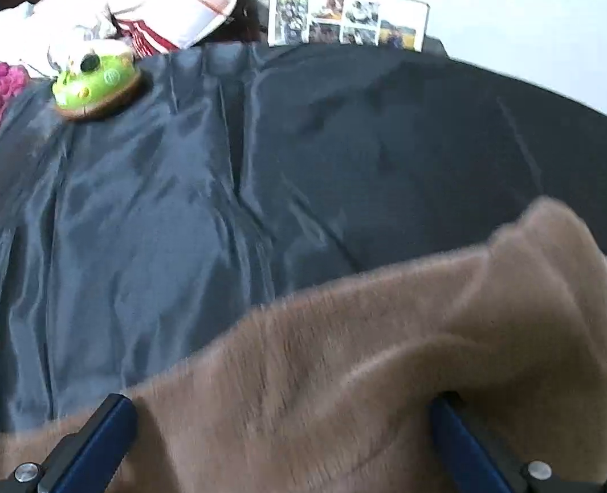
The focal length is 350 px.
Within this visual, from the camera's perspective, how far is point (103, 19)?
0.766 metres

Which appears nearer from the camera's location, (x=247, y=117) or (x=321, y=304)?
(x=321, y=304)

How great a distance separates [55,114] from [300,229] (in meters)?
0.234

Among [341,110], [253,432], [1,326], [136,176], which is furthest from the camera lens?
[341,110]

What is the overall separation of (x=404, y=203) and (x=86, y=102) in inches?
8.25

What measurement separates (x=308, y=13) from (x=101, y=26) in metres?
0.681

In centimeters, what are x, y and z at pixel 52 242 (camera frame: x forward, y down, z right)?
(14.8, -0.7, -12.9)

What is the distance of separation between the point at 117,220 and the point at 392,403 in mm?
146

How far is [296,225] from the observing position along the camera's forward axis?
0.150 metres

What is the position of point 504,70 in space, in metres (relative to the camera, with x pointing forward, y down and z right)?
(0.665, -0.439, 0.480)

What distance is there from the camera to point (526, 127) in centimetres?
20.4

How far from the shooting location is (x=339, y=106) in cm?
20.0

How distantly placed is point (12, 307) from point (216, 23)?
74.2cm

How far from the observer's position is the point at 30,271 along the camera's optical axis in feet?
0.452

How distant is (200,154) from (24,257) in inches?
4.36

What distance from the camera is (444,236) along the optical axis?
0.148 m

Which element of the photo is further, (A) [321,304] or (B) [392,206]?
(B) [392,206]

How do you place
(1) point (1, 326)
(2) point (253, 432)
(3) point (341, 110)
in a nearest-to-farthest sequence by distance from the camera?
(2) point (253, 432) < (1) point (1, 326) < (3) point (341, 110)

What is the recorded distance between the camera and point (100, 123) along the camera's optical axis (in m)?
0.203

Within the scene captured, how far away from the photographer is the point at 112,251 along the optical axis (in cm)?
14.4

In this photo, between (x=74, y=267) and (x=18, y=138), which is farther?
(x=18, y=138)

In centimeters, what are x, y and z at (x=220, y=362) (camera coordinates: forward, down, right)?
(9.7, 3.4, -2.4)

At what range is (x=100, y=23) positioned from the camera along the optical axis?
76.3cm
